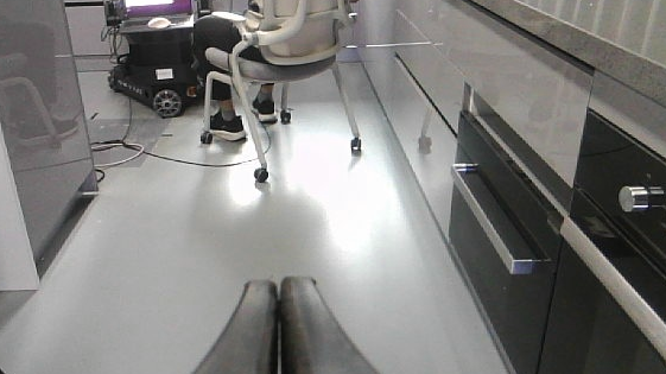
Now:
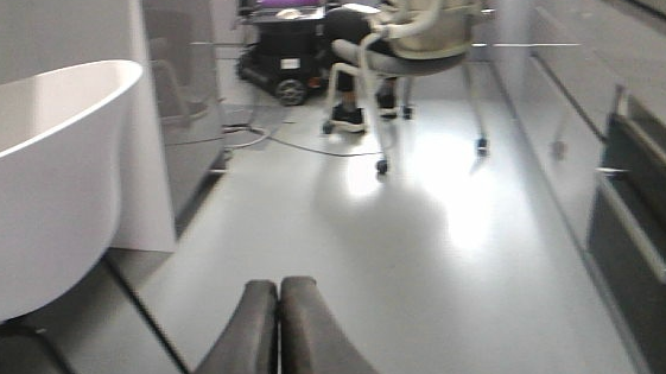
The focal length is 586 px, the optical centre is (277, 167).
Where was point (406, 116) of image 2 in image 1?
[285, 121]
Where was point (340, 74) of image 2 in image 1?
[214, 82]
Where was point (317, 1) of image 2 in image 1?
[189, 9]
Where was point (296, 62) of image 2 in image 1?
[170, 72]
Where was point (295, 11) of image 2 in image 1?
[166, 19]
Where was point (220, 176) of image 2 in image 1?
[91, 198]
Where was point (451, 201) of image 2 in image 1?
[329, 203]
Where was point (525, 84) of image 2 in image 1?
[392, 84]
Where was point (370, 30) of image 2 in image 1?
[241, 37]
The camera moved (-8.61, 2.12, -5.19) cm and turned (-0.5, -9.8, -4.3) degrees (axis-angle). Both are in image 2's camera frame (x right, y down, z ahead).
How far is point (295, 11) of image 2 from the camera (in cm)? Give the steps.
In image 1: (166, 19)
Lens distortion: small
With the camera's turn undone = (166, 19) rotated by (0.5, 9.8, 4.3) degrees = (279, 12)
Shift in x = 279 - 295 = -16 px
Pixels from centre = 279 - 277 = 2 px
Depth = (focal length * move right - pixels from centre * move ahead) / shift = (586 * (-8.61) - 2 * (-5.19)) / (-16) = (-5045.46 - (-10.38)) / (-16) = -5035.08 / (-16) = 314.7 cm
